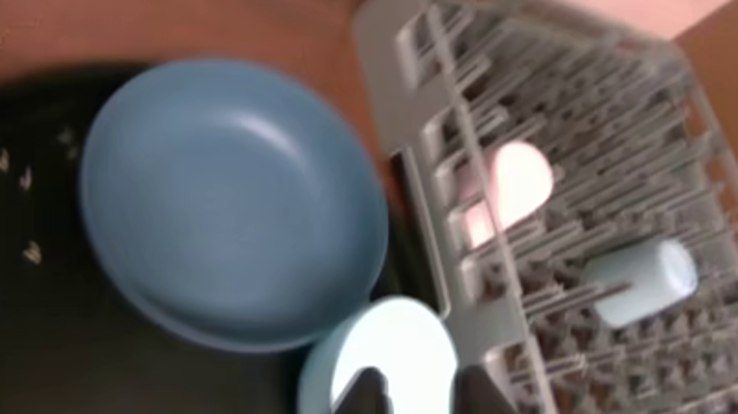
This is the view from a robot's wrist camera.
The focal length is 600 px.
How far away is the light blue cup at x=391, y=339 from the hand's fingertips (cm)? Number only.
31.2
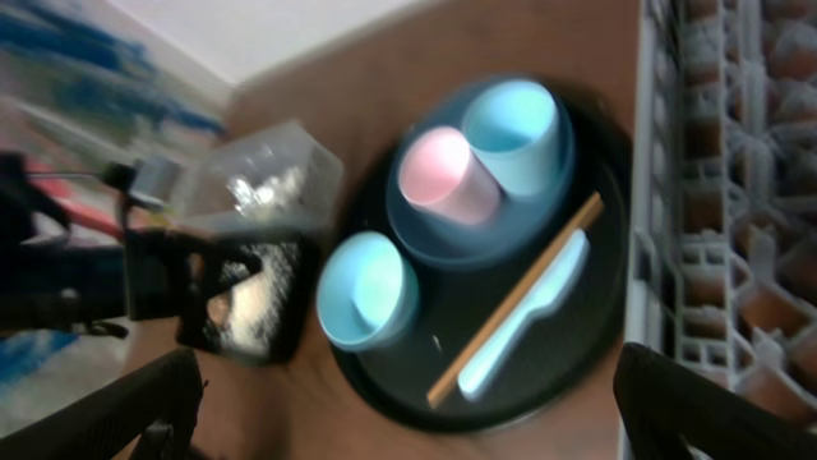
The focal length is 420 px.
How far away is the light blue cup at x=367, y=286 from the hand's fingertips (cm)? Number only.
39.7
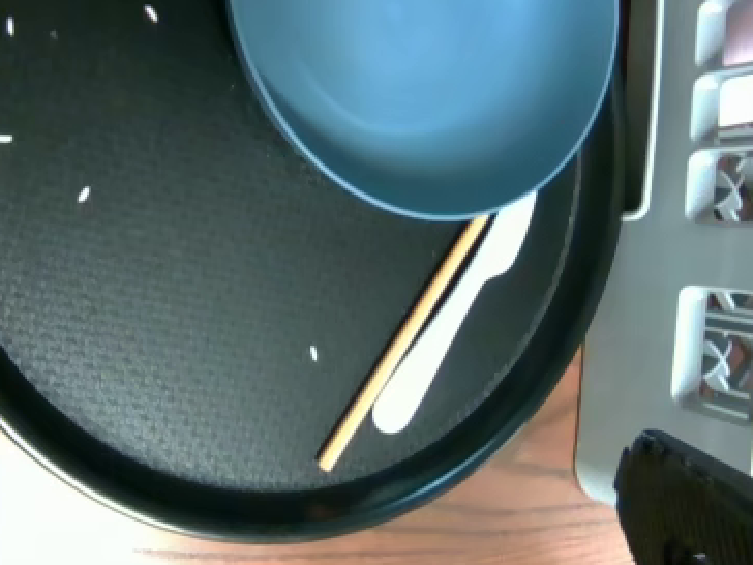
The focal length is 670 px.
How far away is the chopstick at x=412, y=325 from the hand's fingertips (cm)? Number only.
25.0
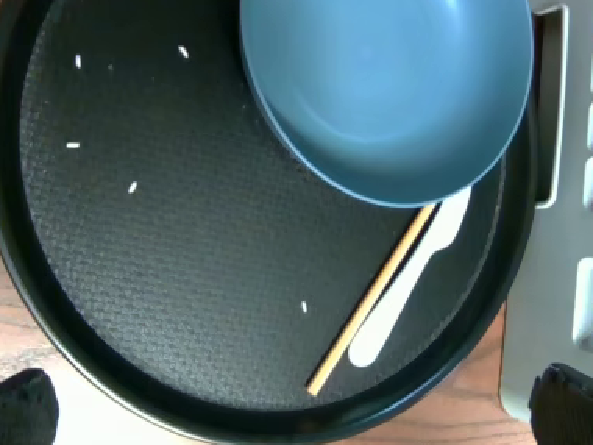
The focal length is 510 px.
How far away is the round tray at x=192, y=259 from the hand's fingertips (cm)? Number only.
20.4
